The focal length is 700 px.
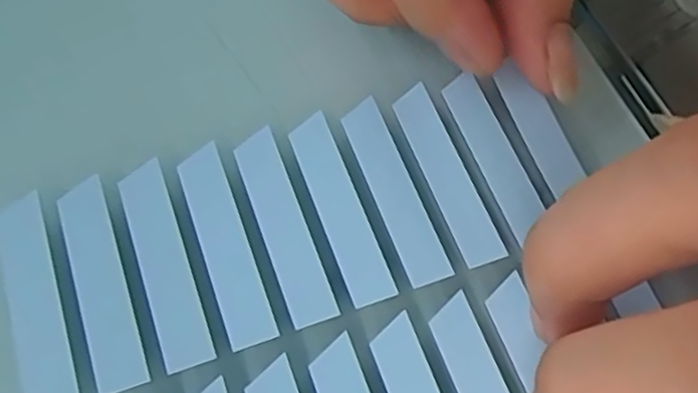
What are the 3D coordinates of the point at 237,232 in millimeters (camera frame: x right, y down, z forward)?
(-22, 7, 136)

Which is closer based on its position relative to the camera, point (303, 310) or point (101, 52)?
point (303, 310)

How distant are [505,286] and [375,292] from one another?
25mm

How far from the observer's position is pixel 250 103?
70.8 centimetres

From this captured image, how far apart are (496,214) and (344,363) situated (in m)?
0.043

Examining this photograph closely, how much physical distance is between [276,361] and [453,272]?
37mm

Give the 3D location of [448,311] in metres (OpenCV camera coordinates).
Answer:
(0.019, 0.021, 0.130)

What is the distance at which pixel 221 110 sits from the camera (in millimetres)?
703

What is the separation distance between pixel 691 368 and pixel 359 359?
61mm

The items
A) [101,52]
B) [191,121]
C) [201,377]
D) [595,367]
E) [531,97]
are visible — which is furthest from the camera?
[191,121]

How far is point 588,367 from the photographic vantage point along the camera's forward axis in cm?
9.2

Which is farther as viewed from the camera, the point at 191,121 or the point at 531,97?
the point at 191,121

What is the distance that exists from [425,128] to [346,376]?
54 millimetres

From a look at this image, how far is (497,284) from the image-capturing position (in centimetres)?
13.3

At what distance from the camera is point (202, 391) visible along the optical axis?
0.399 ft

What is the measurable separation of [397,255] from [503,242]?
0.021 meters

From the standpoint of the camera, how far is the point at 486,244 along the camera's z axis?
136mm

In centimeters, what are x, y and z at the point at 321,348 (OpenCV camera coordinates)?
(-0.5, 2.7, 12.6)

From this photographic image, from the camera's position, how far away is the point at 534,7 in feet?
0.462

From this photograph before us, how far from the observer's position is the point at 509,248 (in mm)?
135

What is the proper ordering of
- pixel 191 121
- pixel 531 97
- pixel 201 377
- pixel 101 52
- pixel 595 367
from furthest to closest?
1. pixel 191 121
2. pixel 101 52
3. pixel 531 97
4. pixel 201 377
5. pixel 595 367

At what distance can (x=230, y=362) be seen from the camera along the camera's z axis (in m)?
0.124

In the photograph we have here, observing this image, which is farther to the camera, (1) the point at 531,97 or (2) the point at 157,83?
(2) the point at 157,83
